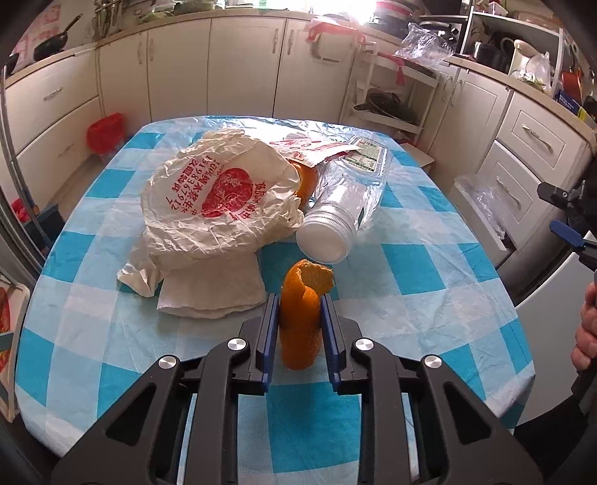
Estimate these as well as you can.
the curled orange peel near (303, 317) or the point at (237, 238) in front ... curled orange peel near (303, 317)
the checked worktop near (429, 299) or the point at (427, 230) in front ... checked worktop near (429, 299)
the point at (182, 332) or the point at (274, 136) in front ... point at (182, 332)
the point at (367, 305) or the point at (164, 295) in front ... point at (164, 295)
lens-to-point at (447, 287) distance (meters) ... 0.175
